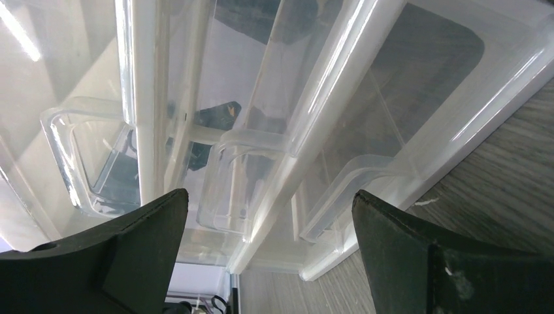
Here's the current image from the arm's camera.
Operator: Given the spot at x=315, y=248 and the spot at x=447, y=251, return the one closer to the camera. Tell me briefly.
Robot: The spot at x=447, y=251, I think.
Operator: Which is farther out, the spot at x=502, y=78 or the spot at x=546, y=176? Tell me briefly.
Robot: The spot at x=502, y=78 is the farther one.
Operator: dist the spot at x=85, y=284 to the spot at x=502, y=78? A rough figure will do. Tell me briefly.
Robot: About 6 in, straight-line.
Operator: Quick one: depth of the spot at x=446, y=241? A rough figure will do. Tell me briefly.
Robot: That's 3 in.
